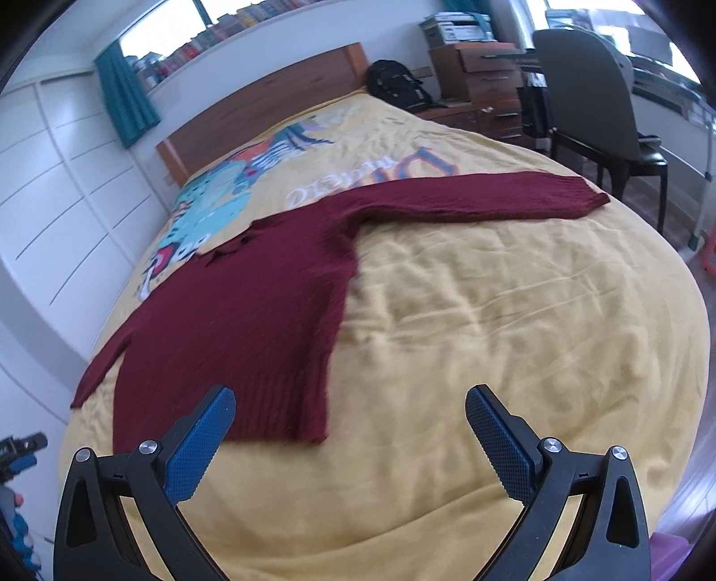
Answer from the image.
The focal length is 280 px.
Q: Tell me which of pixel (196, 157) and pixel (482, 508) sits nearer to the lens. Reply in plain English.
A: Comparing how far pixel (196, 157) and pixel (482, 508) are from the camera, the nearer is pixel (482, 508).
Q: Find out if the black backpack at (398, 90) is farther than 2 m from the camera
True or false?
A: false
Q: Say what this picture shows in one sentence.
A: A dark red long-sleeved knit top lies spread out on a bed, with two gripper fingers with blue pads in the foreground.
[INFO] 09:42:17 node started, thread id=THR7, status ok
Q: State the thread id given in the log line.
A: The thread id is THR7.
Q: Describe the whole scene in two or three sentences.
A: A bedroom is seen past a gripper's two fingers, with a maroon knit top laid flat on a bed with a yellow cover that has a colorful cartoon print. Behind the bed are a wooden headboard, a black backpack and a row of books by the window. A chair and a desk stand on the right, and white panelled doors are on the left.
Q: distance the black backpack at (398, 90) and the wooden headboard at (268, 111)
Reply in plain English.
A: The distance from the black backpack at (398, 90) to the wooden headboard at (268, 111) is 0.825 m.
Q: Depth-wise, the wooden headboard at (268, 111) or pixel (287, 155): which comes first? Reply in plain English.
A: Between the wooden headboard at (268, 111) and pixel (287, 155), the one more in the foreground is pixel (287, 155).
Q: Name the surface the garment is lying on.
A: A bed with a yellow cover
